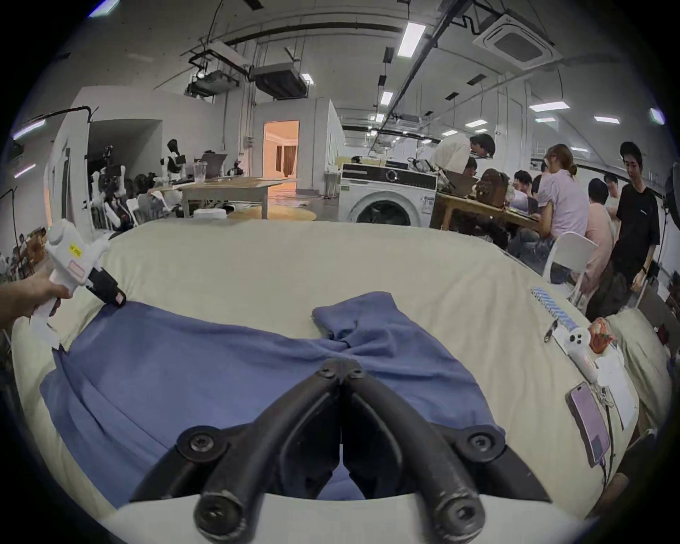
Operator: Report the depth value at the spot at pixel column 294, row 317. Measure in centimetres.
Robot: It's about 30.2 centimetres away.
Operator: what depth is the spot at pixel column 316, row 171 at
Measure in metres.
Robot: I'd estimate 5.462 metres.
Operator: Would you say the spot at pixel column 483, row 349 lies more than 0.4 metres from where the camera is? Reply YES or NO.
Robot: NO
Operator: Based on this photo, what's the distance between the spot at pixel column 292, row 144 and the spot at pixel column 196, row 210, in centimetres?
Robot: Straight line: 425.3 centimetres.
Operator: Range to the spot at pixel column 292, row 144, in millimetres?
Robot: About 5355 millimetres.
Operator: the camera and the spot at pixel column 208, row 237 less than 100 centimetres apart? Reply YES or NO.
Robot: YES
